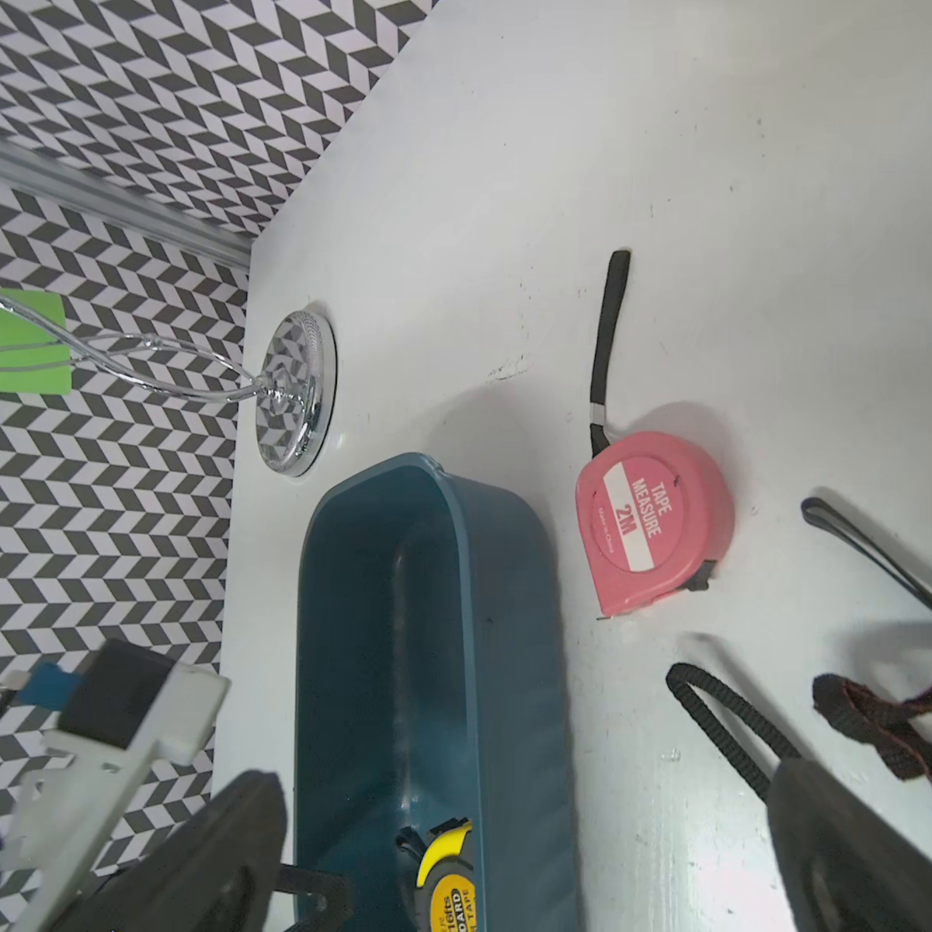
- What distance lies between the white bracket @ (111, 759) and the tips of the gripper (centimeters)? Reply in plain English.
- The white bracket @ (111, 759) is located 16 cm from the end effector's fingertips.
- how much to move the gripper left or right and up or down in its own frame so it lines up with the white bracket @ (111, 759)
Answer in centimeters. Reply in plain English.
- Aligning the claw with the white bracket @ (111, 759) in the gripper frame takes 13 cm left and 7 cm down.
